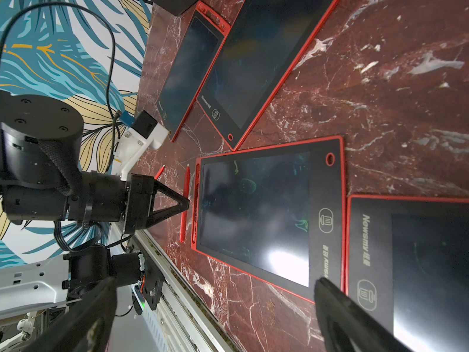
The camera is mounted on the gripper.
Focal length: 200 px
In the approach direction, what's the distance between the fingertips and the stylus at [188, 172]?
10.4 inches

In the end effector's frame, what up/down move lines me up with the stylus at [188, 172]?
2.8 inches down

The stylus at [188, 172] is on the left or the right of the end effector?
Left

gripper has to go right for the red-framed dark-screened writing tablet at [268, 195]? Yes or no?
Yes

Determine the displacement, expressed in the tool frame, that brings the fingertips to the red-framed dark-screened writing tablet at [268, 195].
2.4 inches right, 1.3 inches down, 5.3 inches forward

